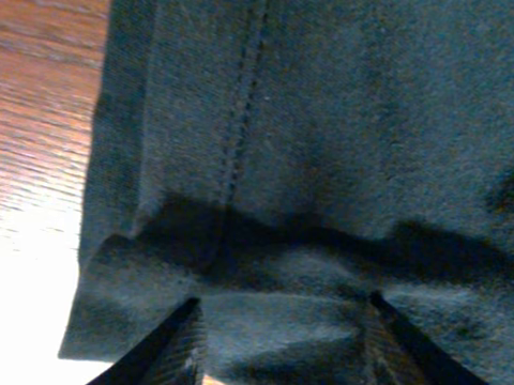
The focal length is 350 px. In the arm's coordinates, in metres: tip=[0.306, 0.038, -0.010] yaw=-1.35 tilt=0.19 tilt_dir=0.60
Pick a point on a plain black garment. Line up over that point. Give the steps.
Plain black garment: pixel (354, 148)
Spot straight below the gripper: (284, 313)
Offset right in the picture ~ 0.017 m
Offset up in the picture ~ 0.046 m
Picture right, in the arm's axes = (cos(yaw), sin(yaw)) = (cos(-1.35), sin(-1.35)) = (0.219, -0.976)
Picture up, in the arm's axes = (-sin(yaw), cos(yaw)) = (0.976, 0.219)
Move = offset right * picture right + offset up * picture up = 0.017 * (0.219, -0.976) + 0.046 * (0.976, 0.219) = (0.049, -0.007) m
New position = tip + move = (0.306, 0.038) + (0.049, -0.007) = (0.355, 0.031) m
Distance to move = sqrt(0.049**2 + (-0.007)**2) = 0.049 m
Lined up to begin with (within 0.02 m)? 0.049 >= 0.02, so no
